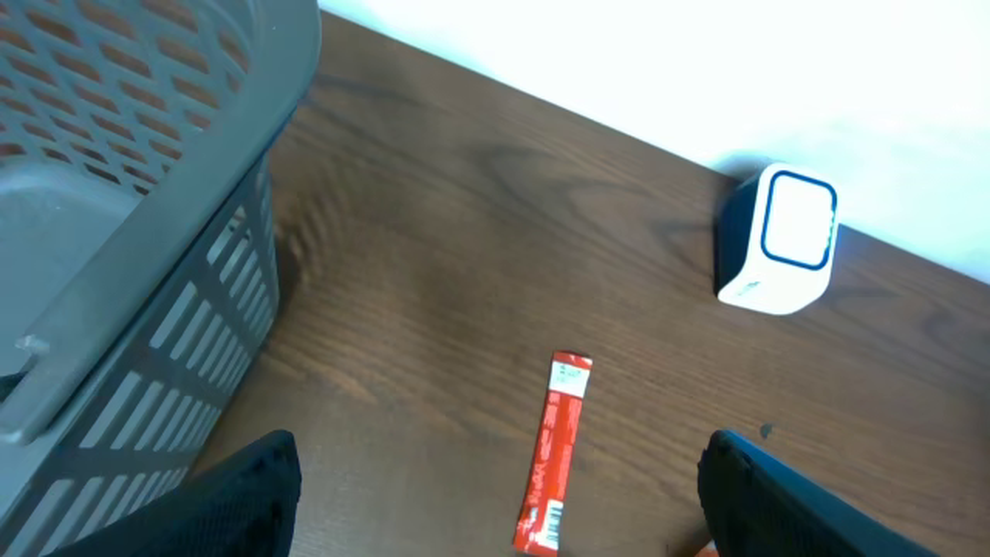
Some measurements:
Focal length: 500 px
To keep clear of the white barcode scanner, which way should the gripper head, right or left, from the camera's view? Left.
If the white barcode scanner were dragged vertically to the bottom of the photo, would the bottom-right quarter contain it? Yes.
